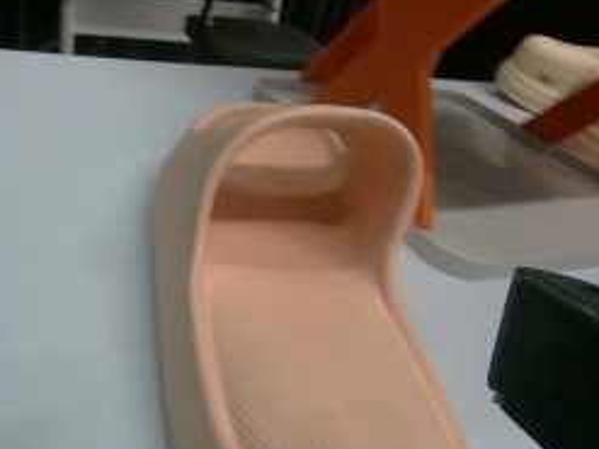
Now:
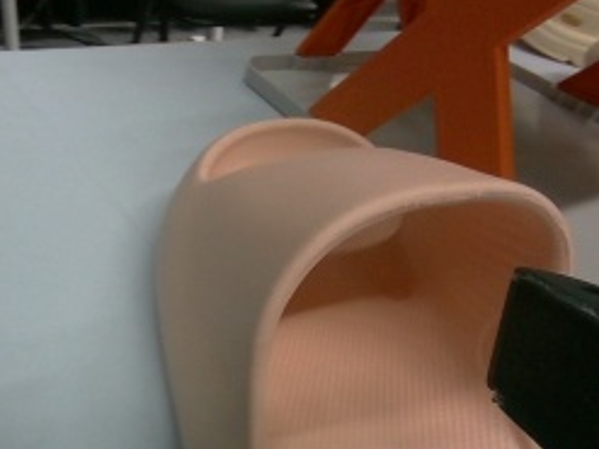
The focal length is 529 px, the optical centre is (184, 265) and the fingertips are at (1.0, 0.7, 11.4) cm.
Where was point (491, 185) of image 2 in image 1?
[364, 112]
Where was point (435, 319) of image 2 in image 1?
[351, 234]
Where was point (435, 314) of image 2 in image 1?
[354, 233]
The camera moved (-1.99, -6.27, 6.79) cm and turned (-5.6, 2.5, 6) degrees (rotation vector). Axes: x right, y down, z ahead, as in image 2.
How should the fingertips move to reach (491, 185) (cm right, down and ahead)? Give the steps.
In image 1: (364, 112)
Lens distortion: small
Without the rotation = (364, 112) rotated by (5.6, -2.5, -6) degrees = (325, 39)
Disparity in x = 325 − 491 = -166 px
Pixels from centre = 325 − 184 = 141 px
Depth = (focal length × move right − pixels from centre × move ahead) ÷ disparity = (529 × (-1.99) − 141 × 6.79) ÷ (-166) = (-1052.71 − 957.39) ÷ (-166) = -2010.1 ÷ (-166) = 12.1 cm
Right of the camera = (x − centre x) × depth ÷ focal length = (491 − 184) × 12.1 ÷ 529 = 7.0 cm
Down from the camera = (y − centre y) × depth ÷ focal length = (185 − 265) × 12.1 ÷ 529 = -1.8 cm
Offset = (right, down, depth) − fingertips = (7.0, -1.8, 12.1) − (1.0, 0.7, 11.4) = (6.0, -2.5, 0.7) cm
Between the fingers? no
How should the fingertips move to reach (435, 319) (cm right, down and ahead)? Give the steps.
In image 1: (351, 234)
Lens distortion: small
Without the rotation = (351, 234) rotated by (5.6, -2.5, -6) degrees = (321, 166)
Disparity in y = 166 − 319 = -153 px
Pixels from centre = 166 − 265 = -99 px
Depth = (focal length × move down − pixels from centre × move ahead) ÷ disparity = (529 × (-6.27) − (-99) × 6.79) ÷ (-153) = (-3316.83 − (-672.21)) ÷ (-153) = -2644.62 ÷ (-153) = 17.3 cm
Right of the camera = (x − centre x) × depth ÷ focal length = (435 − 184) × 17.3 ÷ 529 = 8.2 cm
Down from the camera = (y − centre y) × depth ÷ focal length = (319 − 265) × 17.3 ÷ 529 = 1.8 cm
Offset = (right, down, depth) − fingertips = (8.2, 1.8, 17.3) − (1.0, 0.7, 11.4) = (7.2, 1.1, 5.9) cm
Between the fingers? no
